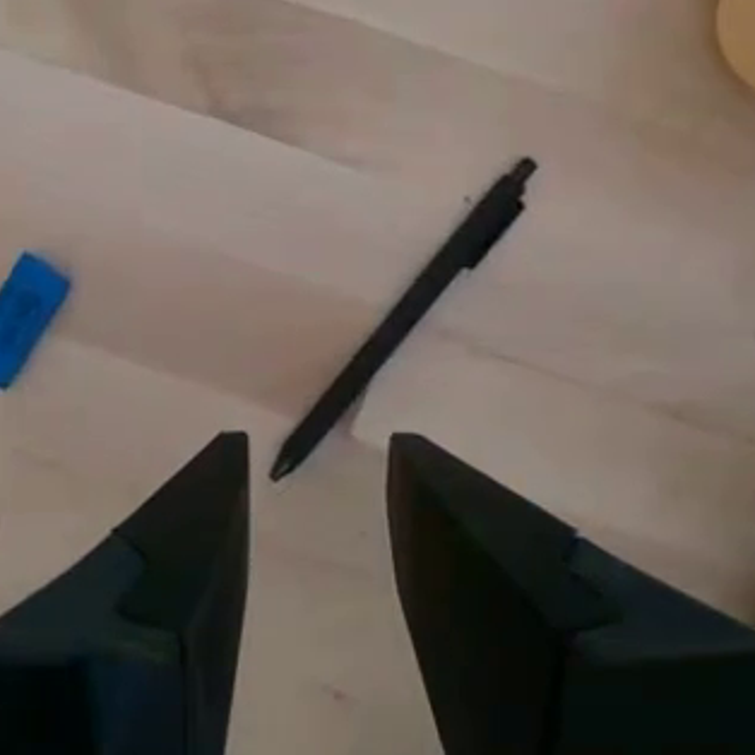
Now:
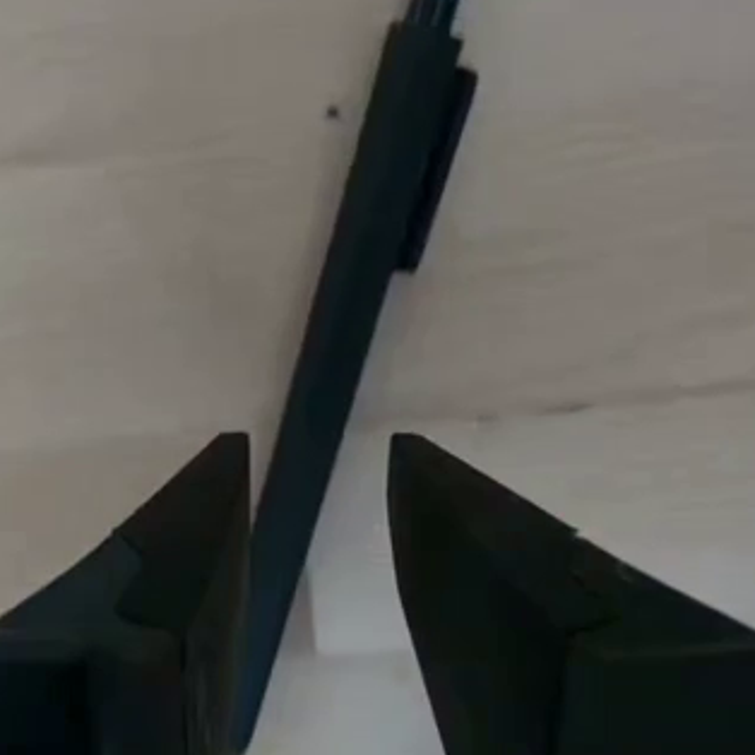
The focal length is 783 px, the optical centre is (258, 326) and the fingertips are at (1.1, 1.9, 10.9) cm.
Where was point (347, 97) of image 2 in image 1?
[474, 194]
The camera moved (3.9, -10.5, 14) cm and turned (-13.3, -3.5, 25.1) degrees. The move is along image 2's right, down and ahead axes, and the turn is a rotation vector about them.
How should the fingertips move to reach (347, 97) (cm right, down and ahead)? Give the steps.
In image 1: (474, 194)
Lens distortion: small
Without the rotation = (474, 194) rotated by (13.3, 3.5, -25.1) degrees = (419, -104)
Shift in y = -104 - 97 = -201 px
Pixels from centre = -104 - 326 = -430 px
Depth = (focal length * move down - pixels from centre * move ahead) / shift = (783 * (-10.5) - (-430) * 14) / (-201) = (-8221.5 - (-6020)) / (-201) = -2201.5 / (-201) = 11.0 cm
Right of the camera = (x - centre x) * depth / focal length = (347 - 258) * 11.0 / 783 = 1.3 cm
Down from the camera = (y - centre y) * depth / focal length = (97 - 326) * 11.0 / 783 = -3.2 cm
From the fingertips = (right, down, depth) - fingertips = (1.3, -3.2, 11.0) - (1.1, 1.9, 10.9) = (0.2, -5.1, 0.1) cm
Between the fingers? no
